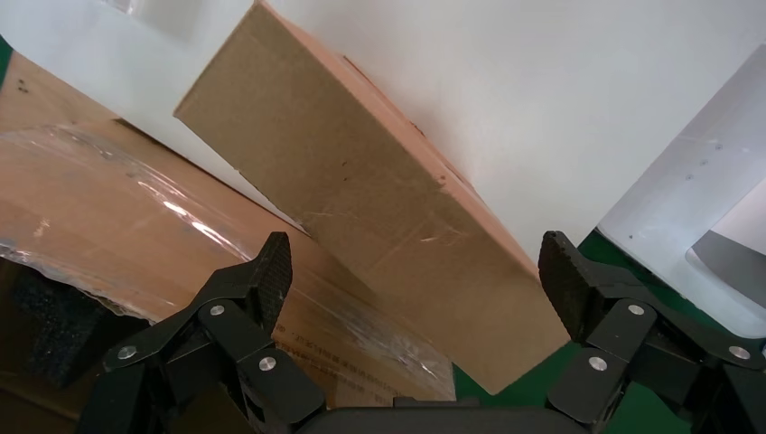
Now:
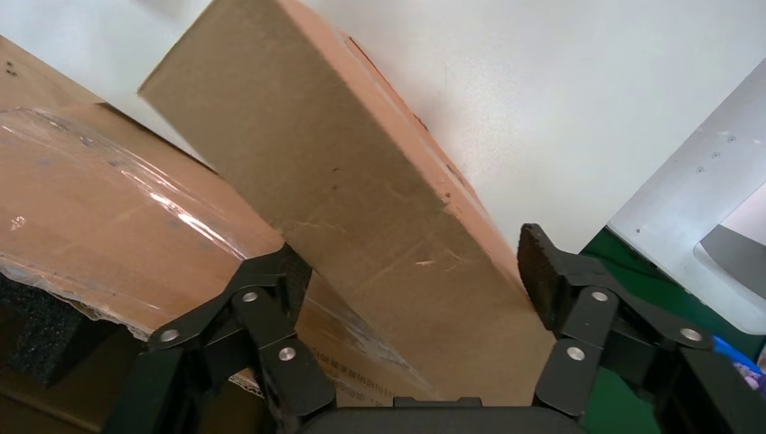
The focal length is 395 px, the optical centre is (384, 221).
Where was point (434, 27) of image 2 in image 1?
[427, 45]
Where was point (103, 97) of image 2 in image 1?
[118, 113]
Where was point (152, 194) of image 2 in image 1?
[166, 203]
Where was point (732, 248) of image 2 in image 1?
[724, 254]
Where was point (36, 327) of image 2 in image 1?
[52, 331]
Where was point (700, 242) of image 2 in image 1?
[692, 248]
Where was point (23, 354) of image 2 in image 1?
[40, 357]
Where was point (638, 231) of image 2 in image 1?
[630, 237]
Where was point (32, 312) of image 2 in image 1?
[48, 316]
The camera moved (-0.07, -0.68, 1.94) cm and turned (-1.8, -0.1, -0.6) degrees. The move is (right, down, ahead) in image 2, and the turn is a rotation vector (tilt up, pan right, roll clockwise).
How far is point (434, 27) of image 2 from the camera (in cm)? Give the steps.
Match in image 1: (427, 45)
Lens distortion: small
Without the rotation = (427, 45) rotated by (1.8, 0.1, 0.6) degrees = (430, 30)
Parallax in x = 430 - 434 = -4 px, too small to triangulate
Depth by eye ≈ 28.1 cm
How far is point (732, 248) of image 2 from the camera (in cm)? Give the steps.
Match in image 1: (724, 254)
Lens distortion: small
Without the rotation = (724, 254) rotated by (1.8, 0.1, 0.6) degrees = (724, 245)
Parallax in x = 724 - 732 = -8 px, too small to triangulate
Depth by eye ≈ 79.0 cm
